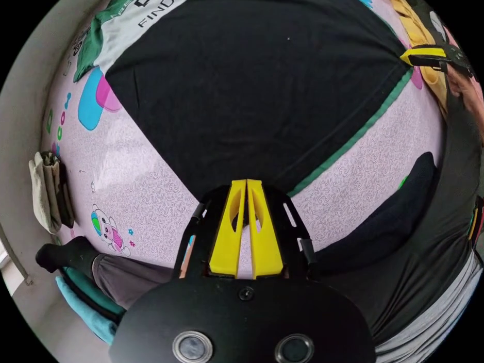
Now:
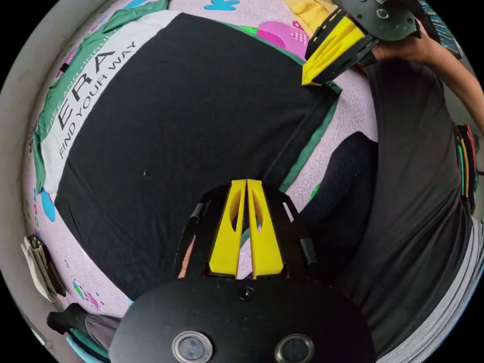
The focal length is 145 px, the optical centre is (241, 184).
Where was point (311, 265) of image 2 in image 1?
on the gripper
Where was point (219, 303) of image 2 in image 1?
on the gripper
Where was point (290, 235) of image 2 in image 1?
on the gripper
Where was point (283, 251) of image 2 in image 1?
on the gripper
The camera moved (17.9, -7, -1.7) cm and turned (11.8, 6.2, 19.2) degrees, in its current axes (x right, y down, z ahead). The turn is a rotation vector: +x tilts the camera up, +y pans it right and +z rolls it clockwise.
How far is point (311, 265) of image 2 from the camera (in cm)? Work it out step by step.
Same point in image 1: it moves with the camera, so can't triangulate
Estimated depth ≈ 6.2 cm
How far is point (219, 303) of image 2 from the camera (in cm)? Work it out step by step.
Same point in image 1: it moves with the camera, so can't triangulate
Estimated depth ≈ 4.3 cm
